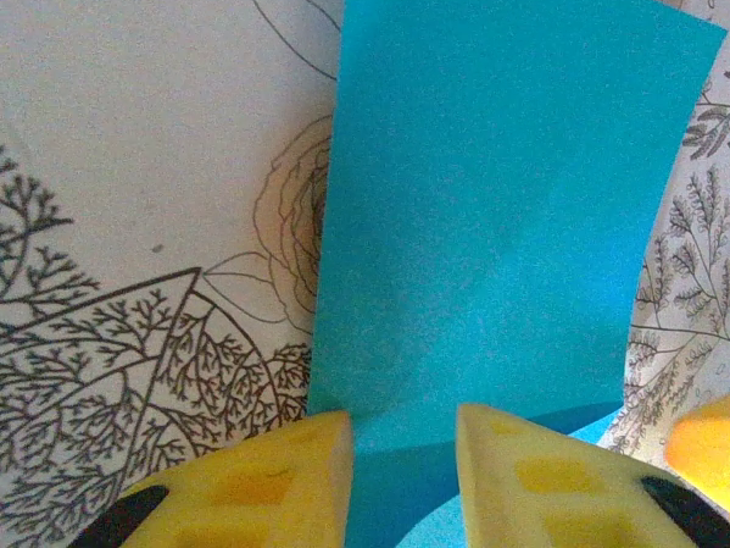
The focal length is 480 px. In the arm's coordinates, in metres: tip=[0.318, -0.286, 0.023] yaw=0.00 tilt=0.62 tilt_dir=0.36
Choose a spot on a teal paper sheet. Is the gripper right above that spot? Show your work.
Teal paper sheet: at (516, 99)
Where the gripper would land: (393, 421)
Offset right in the picture ≈ 0.028 m
Offset up in the picture ≈ 0.063 m
Picture right, in the arm's axes = (cos(yaw), sin(yaw)) = (cos(0.00), sin(0.00)) = (1.000, 0.000)
Picture up, in the arm's axes = (-sin(yaw), cos(yaw)) = (0.000, 1.000)
Move = offset right · picture right + offset up · picture up = 0.028 · (1.000, 0.000) + 0.063 · (0.000, 1.000) = (0.028, 0.063) m
New position = tip + move = (0.318, -0.286) + (0.028, 0.063) = (0.346, -0.223) m
Length of the move = √(0.028² + 0.063²) = 0.069 m
Lined up (within 0.02 m)? 0.069 ≥ 0.02, so no
